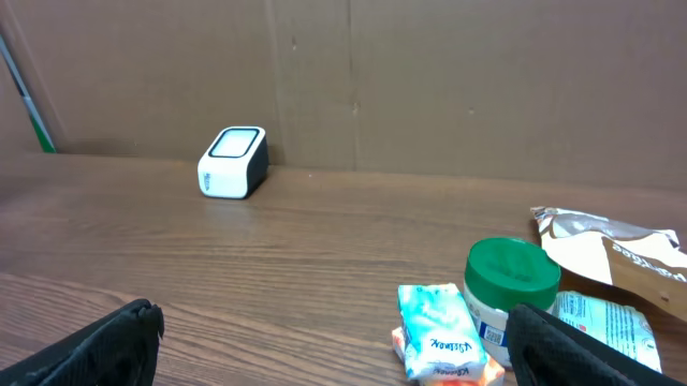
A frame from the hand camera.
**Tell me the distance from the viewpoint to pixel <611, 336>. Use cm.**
Pixel <611, 336> has a depth from the camera of 26.8cm.

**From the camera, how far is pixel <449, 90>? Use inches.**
In camera coordinates, pixel <449, 90> has a depth of 21.7in.

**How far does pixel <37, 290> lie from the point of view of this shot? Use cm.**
Along the camera's viewing axis, pixel <37, 290> is 39.8cm out.

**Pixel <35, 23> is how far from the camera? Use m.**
The estimated depth of pixel <35, 23> from the camera is 0.744m.

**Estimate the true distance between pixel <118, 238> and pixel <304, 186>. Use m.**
The 3D distance between pixel <118, 238> and pixel <304, 186> comes to 0.289m.

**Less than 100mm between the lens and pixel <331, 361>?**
no

